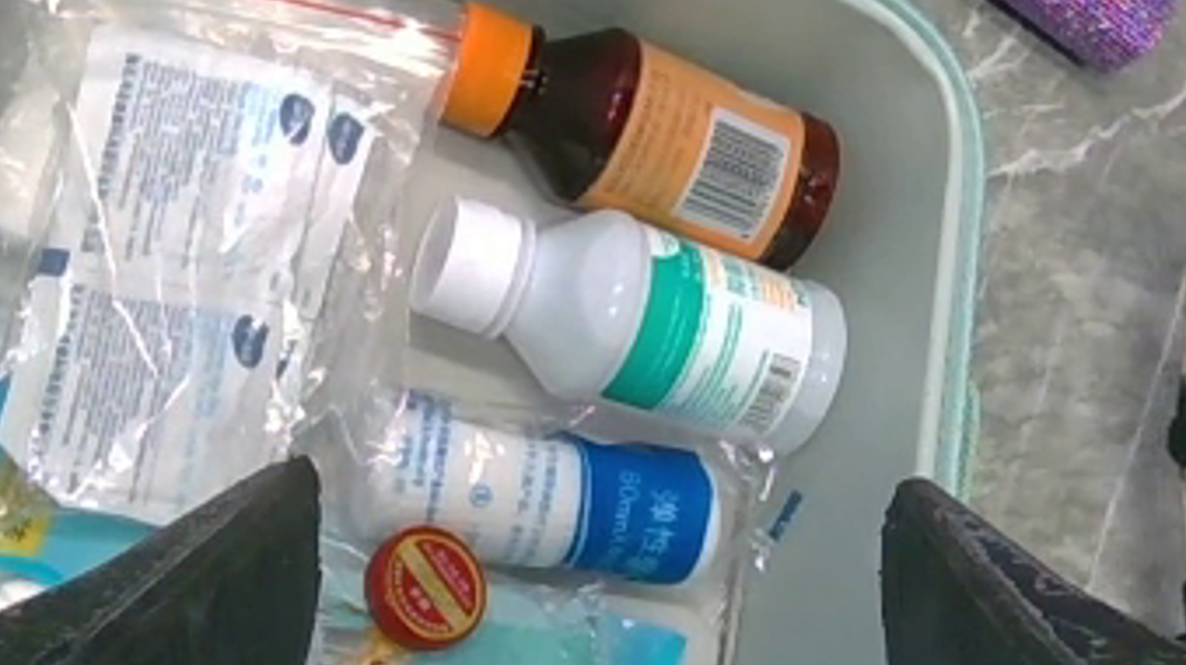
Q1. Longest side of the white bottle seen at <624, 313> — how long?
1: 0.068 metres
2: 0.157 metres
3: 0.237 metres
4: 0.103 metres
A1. 4

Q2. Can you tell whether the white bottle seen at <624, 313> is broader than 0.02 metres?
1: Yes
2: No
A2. 1

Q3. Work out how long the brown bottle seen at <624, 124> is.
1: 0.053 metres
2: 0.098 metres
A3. 2

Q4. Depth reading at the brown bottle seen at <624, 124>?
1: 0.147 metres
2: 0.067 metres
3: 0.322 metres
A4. 3

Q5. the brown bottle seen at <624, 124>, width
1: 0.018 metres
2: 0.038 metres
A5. 2

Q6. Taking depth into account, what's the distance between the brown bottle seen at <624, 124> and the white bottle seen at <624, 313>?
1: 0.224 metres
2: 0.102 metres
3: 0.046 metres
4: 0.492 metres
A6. 3

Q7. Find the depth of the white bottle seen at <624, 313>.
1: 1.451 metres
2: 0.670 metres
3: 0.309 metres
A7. 3

